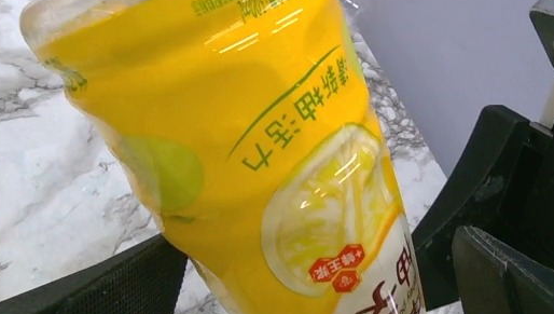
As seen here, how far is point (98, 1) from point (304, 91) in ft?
0.131

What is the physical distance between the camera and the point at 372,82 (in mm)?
691

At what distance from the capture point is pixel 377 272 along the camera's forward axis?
0.121 meters

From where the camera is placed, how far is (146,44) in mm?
86

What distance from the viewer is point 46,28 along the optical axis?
9.0cm

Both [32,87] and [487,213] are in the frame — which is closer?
[487,213]

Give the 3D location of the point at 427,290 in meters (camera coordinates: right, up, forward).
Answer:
(0.071, -0.063, 0.210)

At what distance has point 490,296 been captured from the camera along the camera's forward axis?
0.359ft

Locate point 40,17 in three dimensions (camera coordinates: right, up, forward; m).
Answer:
(-0.042, 0.025, 0.091)

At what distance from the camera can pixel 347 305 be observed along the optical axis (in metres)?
0.121

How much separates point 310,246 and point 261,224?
0.014 metres

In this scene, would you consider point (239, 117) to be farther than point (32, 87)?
No

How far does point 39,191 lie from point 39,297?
0.311 metres

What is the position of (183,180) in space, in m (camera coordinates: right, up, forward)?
(-0.019, -0.005, 0.099)

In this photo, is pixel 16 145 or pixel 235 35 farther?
pixel 16 145

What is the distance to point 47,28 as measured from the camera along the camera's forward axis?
9.0 cm

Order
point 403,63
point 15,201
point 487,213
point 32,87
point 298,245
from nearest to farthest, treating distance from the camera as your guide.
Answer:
point 298,245
point 487,213
point 15,201
point 32,87
point 403,63

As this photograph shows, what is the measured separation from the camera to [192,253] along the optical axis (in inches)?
4.52

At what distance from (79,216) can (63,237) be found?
2.1cm

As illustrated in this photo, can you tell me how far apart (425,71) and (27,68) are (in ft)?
1.753

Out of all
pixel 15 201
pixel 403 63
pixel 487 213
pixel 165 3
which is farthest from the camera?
pixel 403 63

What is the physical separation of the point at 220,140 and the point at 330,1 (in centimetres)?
3.9

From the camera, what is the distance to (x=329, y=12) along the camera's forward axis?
0.101 meters
